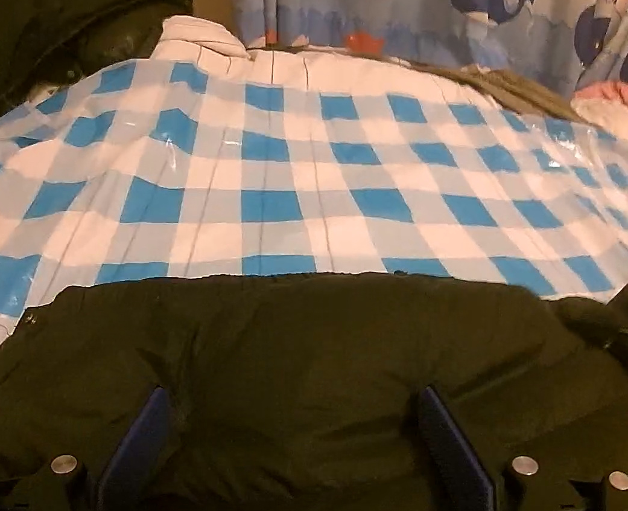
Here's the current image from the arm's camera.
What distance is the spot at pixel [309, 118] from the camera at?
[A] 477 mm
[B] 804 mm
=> [A]
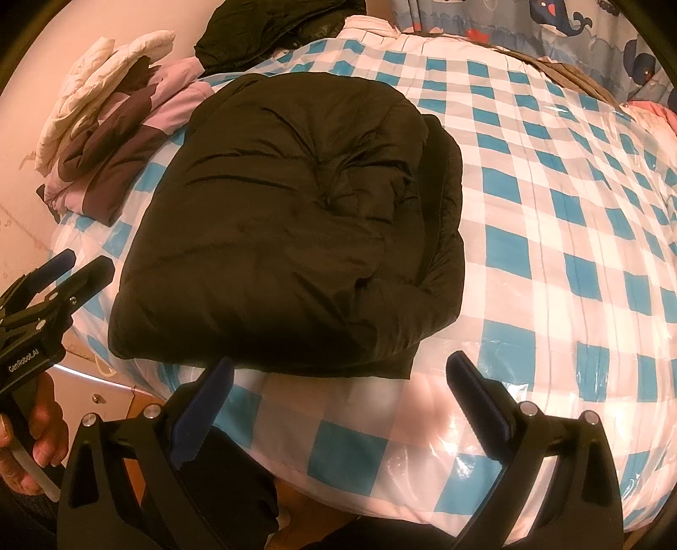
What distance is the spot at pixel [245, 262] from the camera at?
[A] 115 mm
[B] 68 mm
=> [A]
